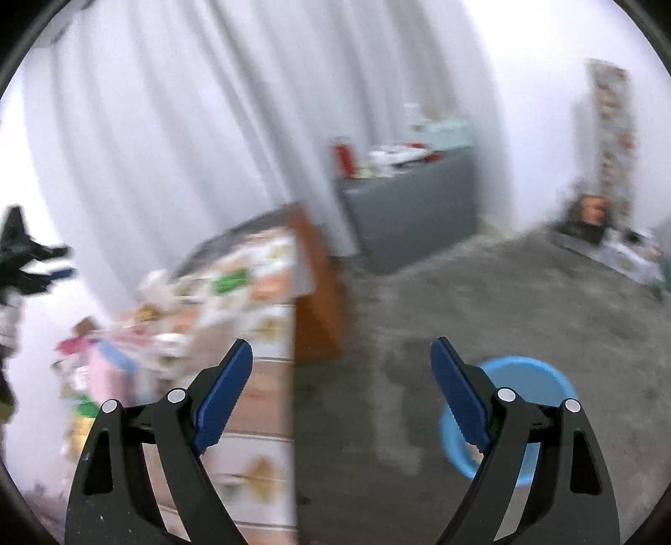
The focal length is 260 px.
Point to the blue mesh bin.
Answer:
[534,381]

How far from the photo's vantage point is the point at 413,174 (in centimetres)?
87.2

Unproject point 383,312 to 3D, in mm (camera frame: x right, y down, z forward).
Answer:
(159, 127, 902)

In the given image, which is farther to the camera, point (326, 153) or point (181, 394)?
point (326, 153)

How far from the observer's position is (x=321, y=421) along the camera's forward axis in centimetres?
64.1

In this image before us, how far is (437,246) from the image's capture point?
41.29 inches

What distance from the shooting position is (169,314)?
18.12 inches

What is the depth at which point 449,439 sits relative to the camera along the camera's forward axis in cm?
32.2

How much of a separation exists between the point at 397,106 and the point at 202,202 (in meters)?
1.037

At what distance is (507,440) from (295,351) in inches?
29.84

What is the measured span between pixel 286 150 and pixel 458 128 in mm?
724

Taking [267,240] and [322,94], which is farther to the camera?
[322,94]

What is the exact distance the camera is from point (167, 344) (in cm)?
36.5

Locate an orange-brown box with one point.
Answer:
(315,285)

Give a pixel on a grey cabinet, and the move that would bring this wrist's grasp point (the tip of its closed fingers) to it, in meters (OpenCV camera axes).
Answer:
(411, 209), offset (0.278, -0.293, 0.815)

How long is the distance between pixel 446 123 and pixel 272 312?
982 millimetres

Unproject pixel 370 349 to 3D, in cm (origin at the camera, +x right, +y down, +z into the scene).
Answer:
(9.9, 23.3, 79.4)

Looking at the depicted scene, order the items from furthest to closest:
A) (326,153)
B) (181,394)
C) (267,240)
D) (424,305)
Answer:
1. (326,153)
2. (424,305)
3. (267,240)
4. (181,394)

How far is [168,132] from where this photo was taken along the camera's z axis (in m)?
0.852

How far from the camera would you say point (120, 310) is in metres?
1.070
